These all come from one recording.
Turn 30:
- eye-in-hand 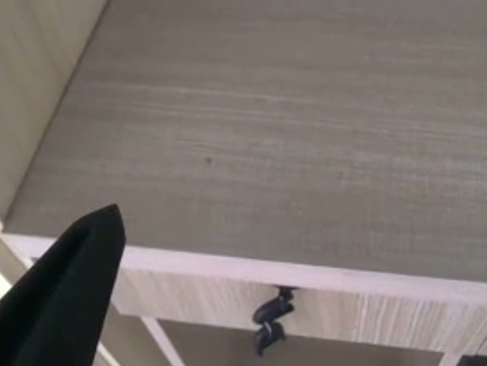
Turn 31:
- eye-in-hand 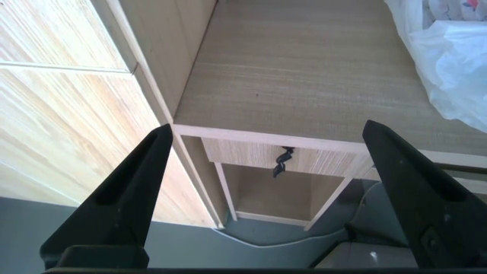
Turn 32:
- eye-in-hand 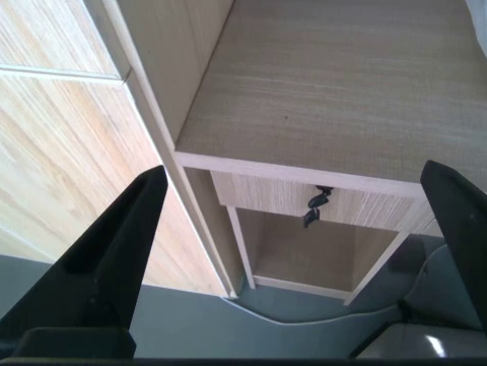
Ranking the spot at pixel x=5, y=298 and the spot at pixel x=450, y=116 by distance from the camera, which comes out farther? spot at pixel x=5, y=298
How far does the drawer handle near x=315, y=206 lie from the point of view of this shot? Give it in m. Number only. 0.380
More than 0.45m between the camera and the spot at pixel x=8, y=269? Yes.
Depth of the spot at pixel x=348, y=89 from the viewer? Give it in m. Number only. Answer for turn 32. 0.404
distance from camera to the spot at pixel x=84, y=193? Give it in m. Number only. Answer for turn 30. 0.372
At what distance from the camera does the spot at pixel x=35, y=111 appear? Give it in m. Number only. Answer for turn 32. 0.329
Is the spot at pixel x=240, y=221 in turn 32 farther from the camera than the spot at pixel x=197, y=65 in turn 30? Yes.
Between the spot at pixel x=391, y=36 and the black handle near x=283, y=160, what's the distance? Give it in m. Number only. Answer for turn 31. 0.309
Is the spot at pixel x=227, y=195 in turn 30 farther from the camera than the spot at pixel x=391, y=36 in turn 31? No.
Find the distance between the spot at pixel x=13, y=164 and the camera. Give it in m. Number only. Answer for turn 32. 0.433
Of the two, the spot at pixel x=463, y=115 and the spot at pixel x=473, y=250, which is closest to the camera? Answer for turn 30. spot at pixel x=473, y=250
